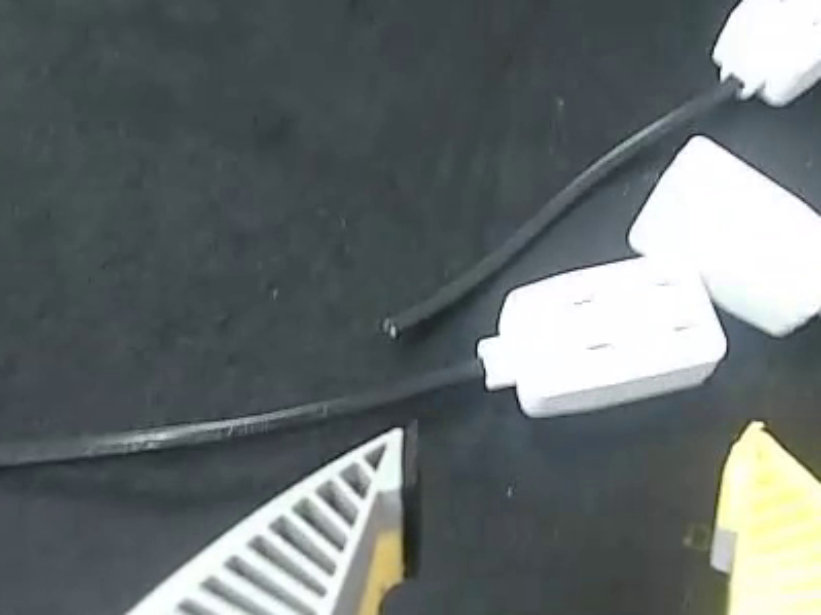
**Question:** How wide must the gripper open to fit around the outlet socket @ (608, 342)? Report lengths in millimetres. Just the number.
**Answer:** 34

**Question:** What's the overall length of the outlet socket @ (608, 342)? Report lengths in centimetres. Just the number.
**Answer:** 5.6

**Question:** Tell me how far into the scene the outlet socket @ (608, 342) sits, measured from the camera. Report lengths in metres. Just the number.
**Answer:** 0.211

